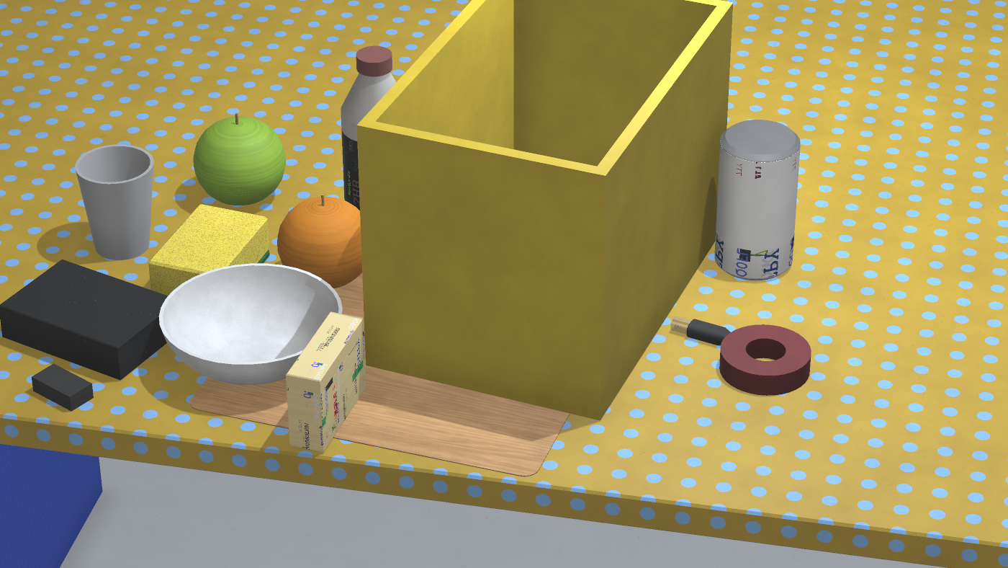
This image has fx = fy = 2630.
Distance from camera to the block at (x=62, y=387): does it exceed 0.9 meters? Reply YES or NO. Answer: YES
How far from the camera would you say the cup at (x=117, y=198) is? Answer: Approximately 2.19 meters
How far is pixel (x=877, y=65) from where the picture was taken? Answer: Approximately 2.52 meters
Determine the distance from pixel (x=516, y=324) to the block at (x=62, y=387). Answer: Approximately 0.36 meters
